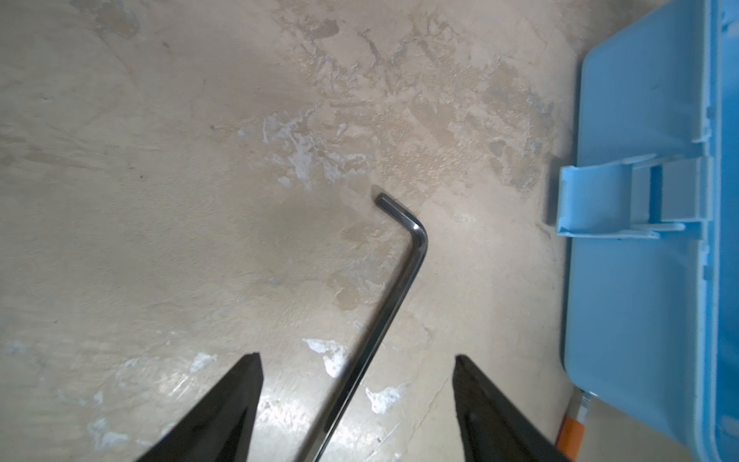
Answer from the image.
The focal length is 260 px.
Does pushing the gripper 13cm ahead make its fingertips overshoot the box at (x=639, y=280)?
yes
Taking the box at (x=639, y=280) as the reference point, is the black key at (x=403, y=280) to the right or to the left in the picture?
left
